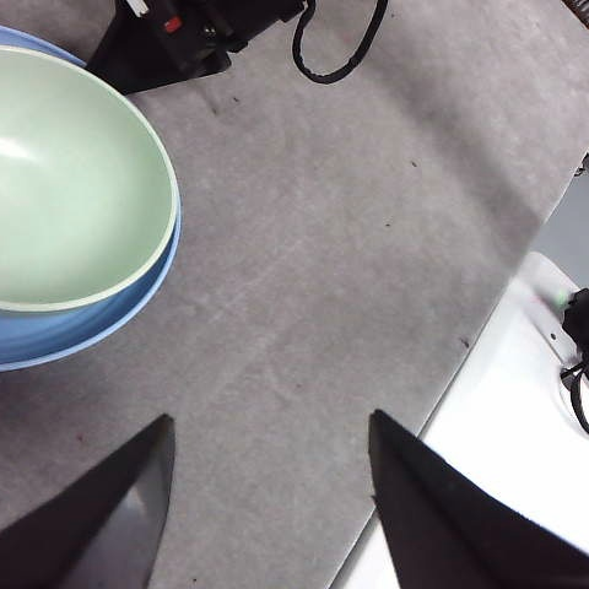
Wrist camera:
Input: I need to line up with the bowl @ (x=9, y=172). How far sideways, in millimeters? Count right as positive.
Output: -139
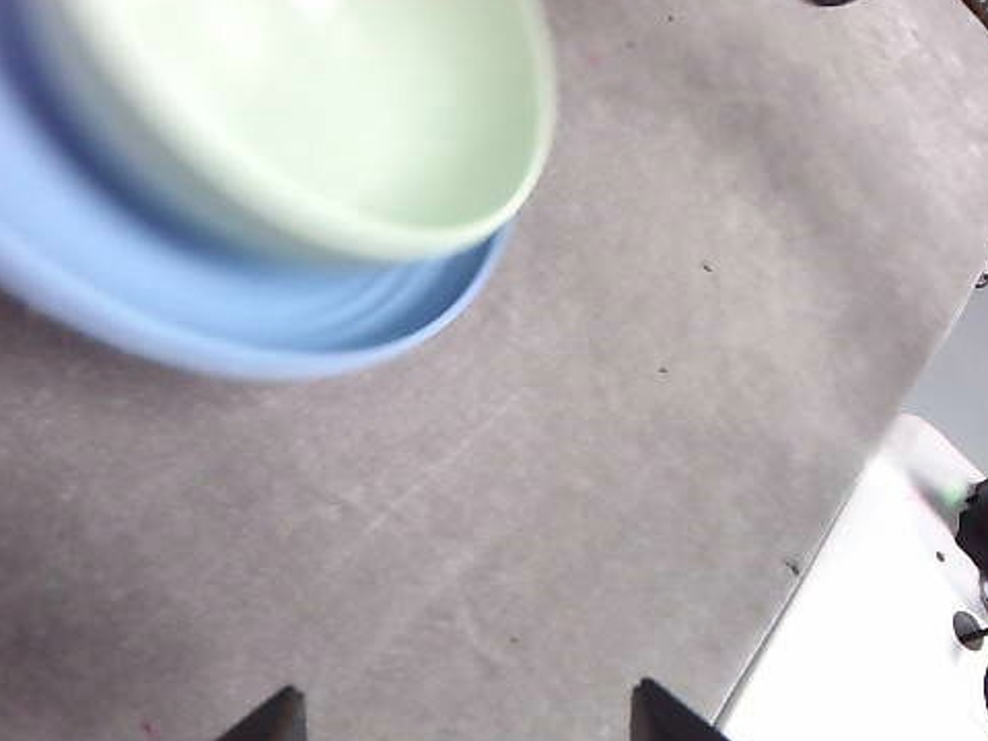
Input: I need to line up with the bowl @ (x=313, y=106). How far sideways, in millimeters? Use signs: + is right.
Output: -58
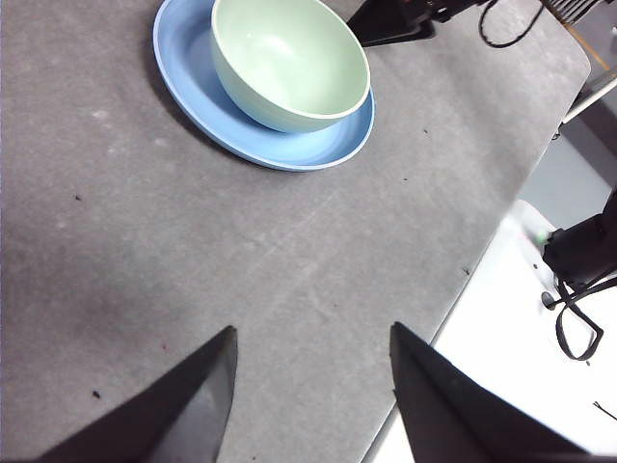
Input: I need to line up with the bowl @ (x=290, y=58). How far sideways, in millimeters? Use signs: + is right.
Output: -25
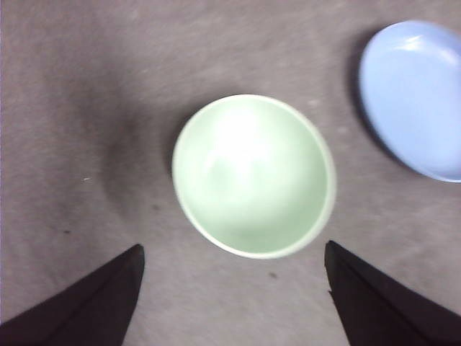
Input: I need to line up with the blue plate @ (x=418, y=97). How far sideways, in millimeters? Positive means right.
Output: +218
